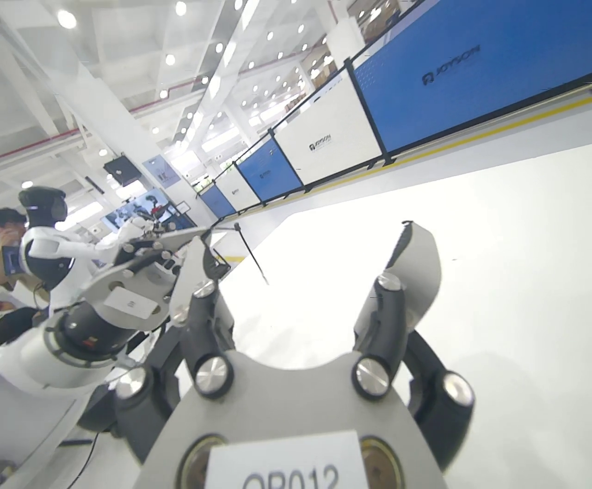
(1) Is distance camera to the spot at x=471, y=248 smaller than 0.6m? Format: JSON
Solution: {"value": true}
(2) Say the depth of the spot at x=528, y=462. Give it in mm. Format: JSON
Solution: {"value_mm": 121}
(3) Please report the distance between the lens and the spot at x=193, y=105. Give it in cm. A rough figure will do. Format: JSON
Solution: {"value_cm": 608}
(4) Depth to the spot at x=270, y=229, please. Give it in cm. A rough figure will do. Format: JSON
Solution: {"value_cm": 279}
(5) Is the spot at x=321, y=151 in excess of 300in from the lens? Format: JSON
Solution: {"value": false}
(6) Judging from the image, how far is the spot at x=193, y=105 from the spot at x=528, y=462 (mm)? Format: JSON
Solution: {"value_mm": 7847}
